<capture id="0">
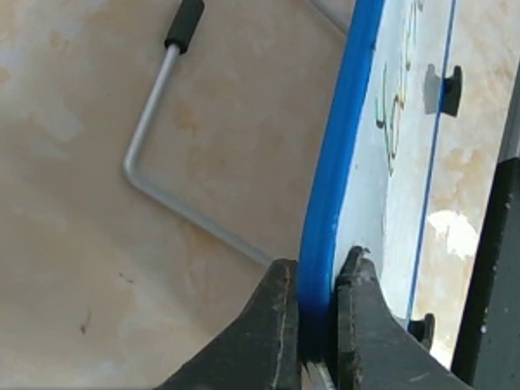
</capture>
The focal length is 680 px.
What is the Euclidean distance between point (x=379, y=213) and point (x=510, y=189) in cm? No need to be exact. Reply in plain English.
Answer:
Around 32 cm, point to point.
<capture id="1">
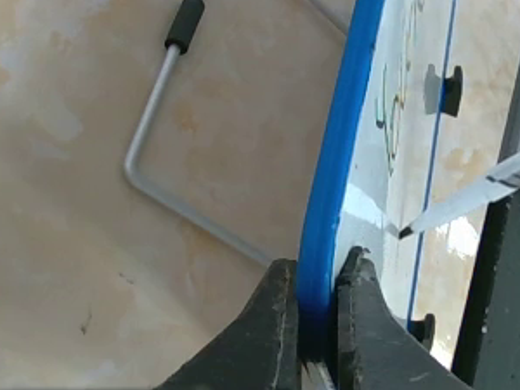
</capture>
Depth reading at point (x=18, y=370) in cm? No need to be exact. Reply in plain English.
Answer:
21 cm.
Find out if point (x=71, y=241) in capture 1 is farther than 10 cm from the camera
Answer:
Yes.
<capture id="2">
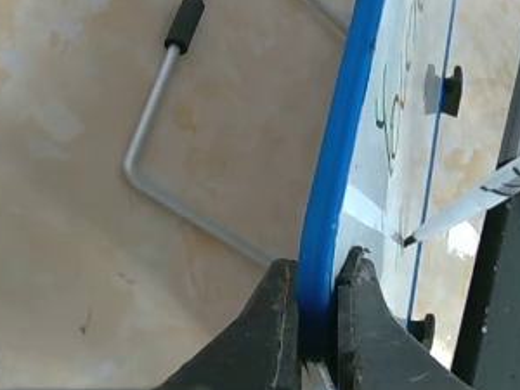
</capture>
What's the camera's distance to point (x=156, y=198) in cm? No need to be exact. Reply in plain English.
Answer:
26 cm.
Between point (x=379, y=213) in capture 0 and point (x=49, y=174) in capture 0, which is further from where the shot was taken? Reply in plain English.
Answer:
It's point (x=49, y=174) in capture 0.
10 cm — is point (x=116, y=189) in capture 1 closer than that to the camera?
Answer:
No.
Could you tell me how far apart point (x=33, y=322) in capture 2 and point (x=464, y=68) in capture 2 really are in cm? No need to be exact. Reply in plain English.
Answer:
35 cm or so.
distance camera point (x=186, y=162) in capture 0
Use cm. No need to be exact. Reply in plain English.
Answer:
I'd say 28 cm.
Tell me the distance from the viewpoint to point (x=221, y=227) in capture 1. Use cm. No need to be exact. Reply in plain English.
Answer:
Depth: 28 cm.
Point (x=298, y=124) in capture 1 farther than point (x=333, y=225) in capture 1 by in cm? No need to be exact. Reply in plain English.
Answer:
Estimated 22 cm.
